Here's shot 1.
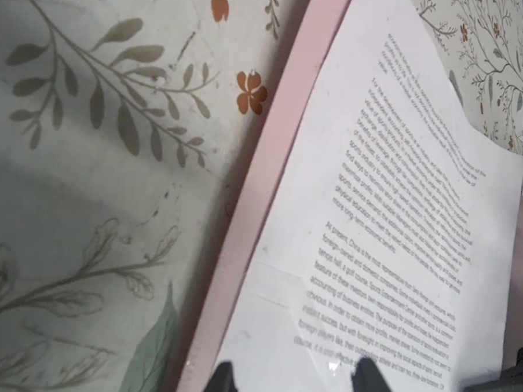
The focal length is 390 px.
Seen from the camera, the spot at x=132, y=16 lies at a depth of 120 millimeters.
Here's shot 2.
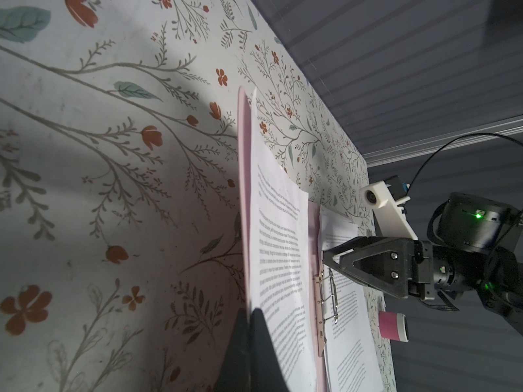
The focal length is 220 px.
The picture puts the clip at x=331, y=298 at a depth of 328 millimeters.
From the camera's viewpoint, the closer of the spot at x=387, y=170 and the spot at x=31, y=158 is the spot at x=31, y=158.
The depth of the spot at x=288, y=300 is 188 millimeters.
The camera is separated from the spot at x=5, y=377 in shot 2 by 81 millimeters.
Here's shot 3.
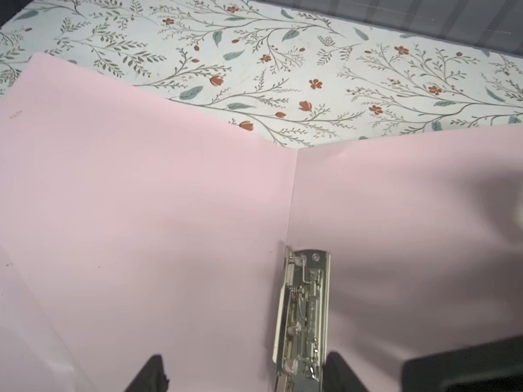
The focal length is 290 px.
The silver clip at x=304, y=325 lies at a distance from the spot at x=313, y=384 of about 33 millimeters.
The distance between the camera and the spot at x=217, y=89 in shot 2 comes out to 212 millimeters.
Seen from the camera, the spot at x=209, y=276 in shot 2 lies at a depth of 171 millimeters.
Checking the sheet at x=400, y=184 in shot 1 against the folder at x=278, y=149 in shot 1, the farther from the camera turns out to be the sheet.
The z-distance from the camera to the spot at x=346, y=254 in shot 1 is 179 millimeters.
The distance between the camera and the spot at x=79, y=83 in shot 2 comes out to 117 millimeters.
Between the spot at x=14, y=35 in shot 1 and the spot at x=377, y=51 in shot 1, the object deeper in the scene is the spot at x=377, y=51 in shot 1.
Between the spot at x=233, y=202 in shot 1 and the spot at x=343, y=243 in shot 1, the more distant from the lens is the spot at x=343, y=243 in shot 1.
